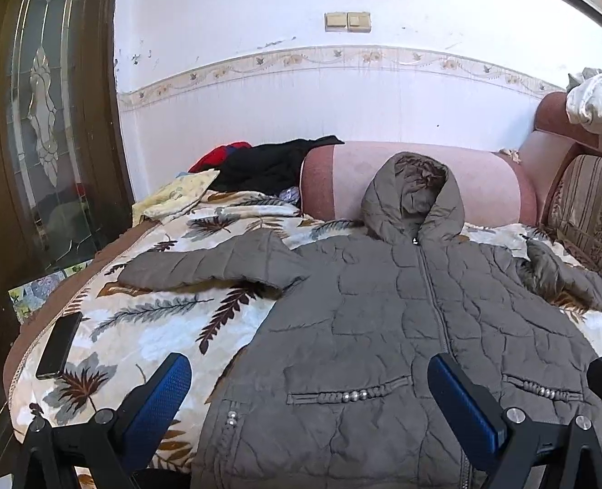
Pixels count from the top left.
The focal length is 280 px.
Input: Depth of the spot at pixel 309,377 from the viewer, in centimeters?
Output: approximately 28.6 centimeters
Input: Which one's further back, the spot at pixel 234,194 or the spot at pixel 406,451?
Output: the spot at pixel 234,194
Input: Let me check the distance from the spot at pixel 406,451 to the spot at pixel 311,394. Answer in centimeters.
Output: approximately 11.9 centimeters
